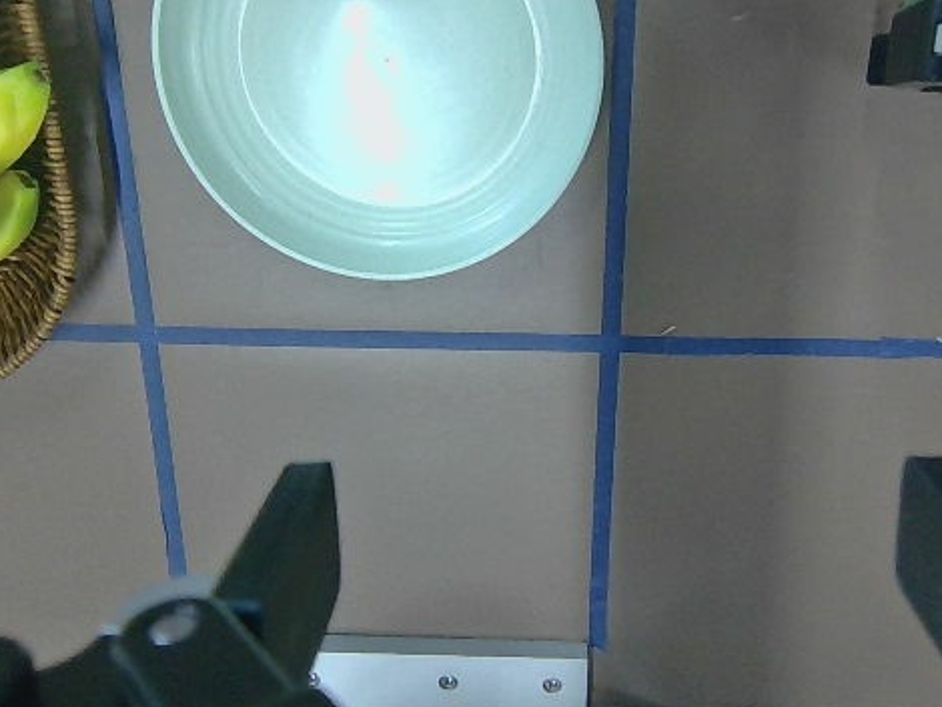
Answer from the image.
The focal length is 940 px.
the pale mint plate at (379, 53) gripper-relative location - 95 millimeters to the left, 72 millimeters up, 287 millimeters forward
